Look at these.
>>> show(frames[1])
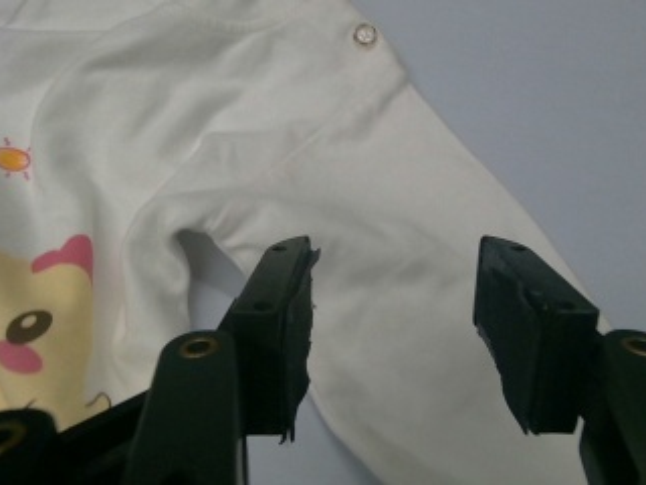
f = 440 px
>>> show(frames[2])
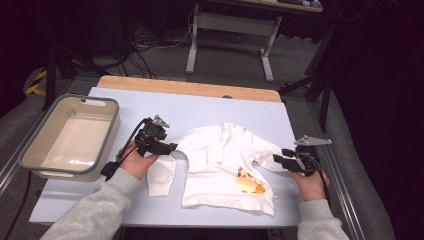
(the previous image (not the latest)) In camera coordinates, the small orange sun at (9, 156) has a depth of 8.0 in.
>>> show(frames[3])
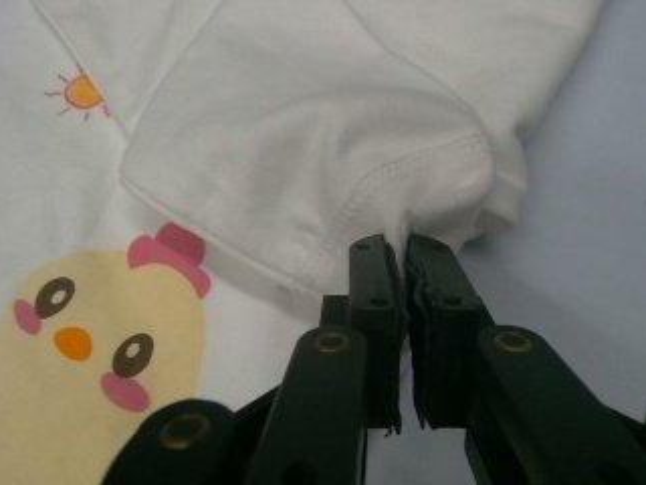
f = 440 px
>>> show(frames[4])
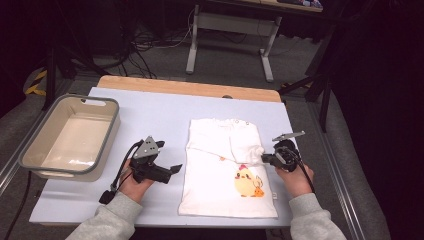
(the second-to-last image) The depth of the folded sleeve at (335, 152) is 3.9 in.
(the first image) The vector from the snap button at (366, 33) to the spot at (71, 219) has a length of 6.4 in.
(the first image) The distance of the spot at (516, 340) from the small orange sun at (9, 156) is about 8.7 in.
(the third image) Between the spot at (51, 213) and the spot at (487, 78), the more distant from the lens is the spot at (51, 213).
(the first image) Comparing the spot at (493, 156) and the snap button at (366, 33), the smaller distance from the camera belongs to the spot at (493, 156).
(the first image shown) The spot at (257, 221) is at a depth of 6.6 in.
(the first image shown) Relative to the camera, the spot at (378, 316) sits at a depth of 5.8 in.
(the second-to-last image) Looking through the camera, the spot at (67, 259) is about 5.7 in away.
